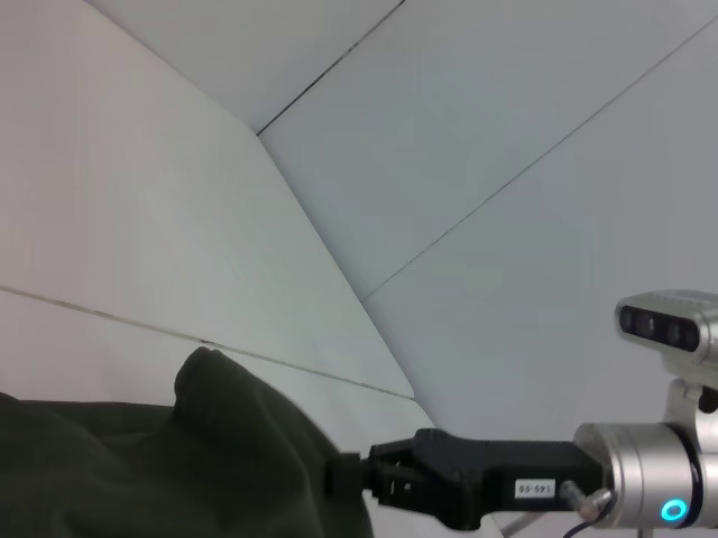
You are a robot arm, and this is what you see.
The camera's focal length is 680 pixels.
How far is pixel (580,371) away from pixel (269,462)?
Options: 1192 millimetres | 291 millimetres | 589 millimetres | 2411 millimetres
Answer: 589 millimetres
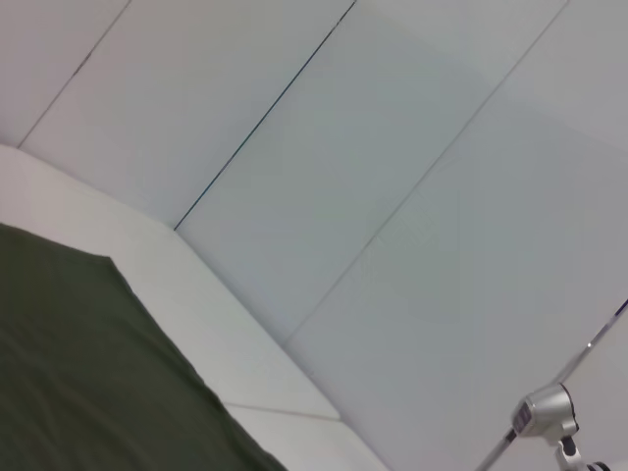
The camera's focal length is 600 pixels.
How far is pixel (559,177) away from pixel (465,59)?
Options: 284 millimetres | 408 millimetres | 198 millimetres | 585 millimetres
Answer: 284 millimetres
